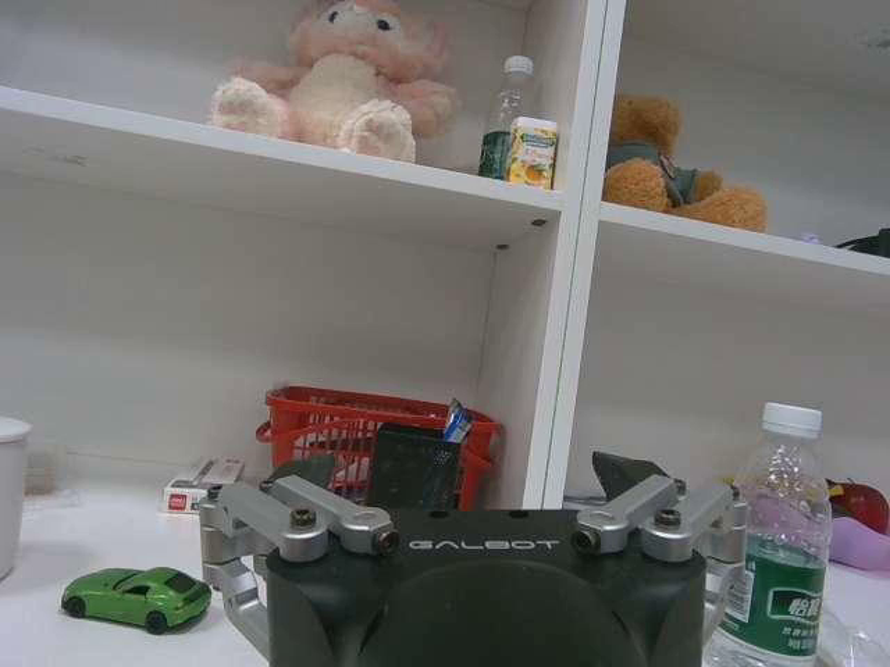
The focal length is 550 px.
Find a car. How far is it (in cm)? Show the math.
Pixel: (135, 596)
Endpoints: (61, 600), (210, 600)
Size in the image = 210 - 61 = 149 px
True size ≈ 8.2 cm
Depth = focal length × true size / size in the image = 550 × 8.2 / 149 = 30.3 cm
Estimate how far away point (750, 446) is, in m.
0.813
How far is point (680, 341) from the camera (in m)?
0.795
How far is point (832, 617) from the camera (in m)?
0.395
